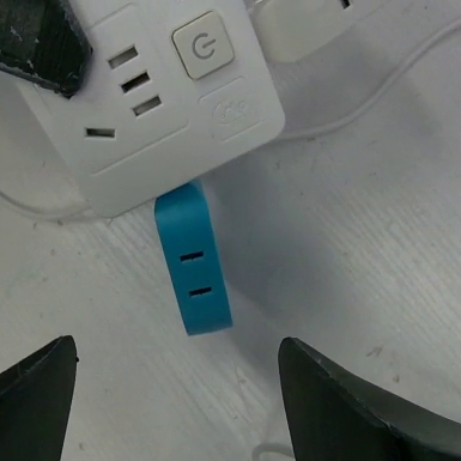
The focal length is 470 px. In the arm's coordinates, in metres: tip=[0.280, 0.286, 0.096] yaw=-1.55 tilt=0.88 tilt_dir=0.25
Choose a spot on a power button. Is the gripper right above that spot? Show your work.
Power button: at (201, 48)
Going straight down, the gripper lands at: (226, 324)
Error right in the picture: about 0.018 m, ignoring height (the point only appears left of the landing spot because of the viewpoint)
Error up in the picture: about 0.076 m
Picture right, in the arm's axes = (cos(yaw), sin(yaw)) = (cos(-1.55), sin(-1.55)) = (0.021, -1.000)
Picture up, in the arm's axes = (-sin(yaw), cos(yaw)) = (1.000, 0.021)
Move = error right * picture right + error up * picture up = 0.018 * (0.021, -1.000) + 0.076 * (1.000, 0.021) = (0.076, -0.016) m
New position = tip + move = (0.280, 0.286) + (0.076, -0.016) = (0.356, 0.270) m
Distance to move = sqrt(0.076^2 + (-0.016)^2) = 0.078 m
Lined up (within 0.02 m)? 0.078 >= 0.02, so no
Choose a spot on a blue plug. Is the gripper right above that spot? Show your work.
Blue plug: at (194, 267)
Going straight down, the gripper lands at: (226, 324)
Error right in the picture: about 0.010 m, ignoring height (the point only appears left of the landing spot because of the viewpoint)
Error up in the picture: about 0.025 m
Picture right, in the arm's axes = (cos(yaw), sin(yaw)) = (cos(-1.55), sin(-1.55)) = (0.021, -1.000)
Picture up, in the arm's axes = (-sin(yaw), cos(yaw)) = (1.000, 0.021)
Move = error right * picture right + error up * picture up = 0.010 * (0.021, -1.000) + 0.025 * (1.000, 0.021) = (0.025, -0.009) m
New position = tip + move = (0.280, 0.286) + (0.025, -0.009) = (0.305, 0.277) m
Distance to move = sqrt(0.025^2 + (-0.009)^2) = 0.027 m
Lined up (within 0.02 m)? 0.027 >= 0.02, so no
